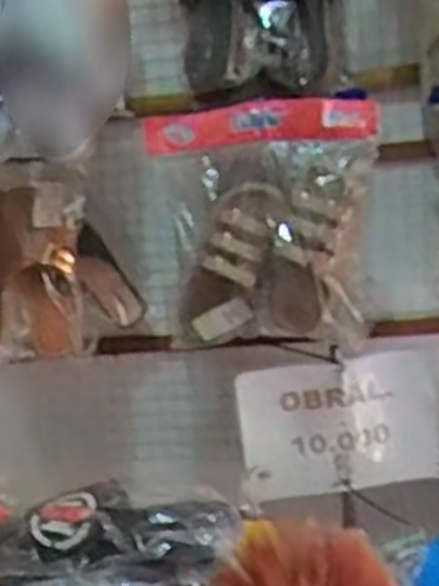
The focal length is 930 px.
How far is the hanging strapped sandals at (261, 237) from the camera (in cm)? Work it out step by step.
Endpoints: (261, 100), (261, 337)
Actual span: about 33.2 cm
Span in the image = 337 - 100 = 237 px
Distance from the camera = focal length * actual span / span in the image = 930 * 33.2 / 237 = 130.3 cm
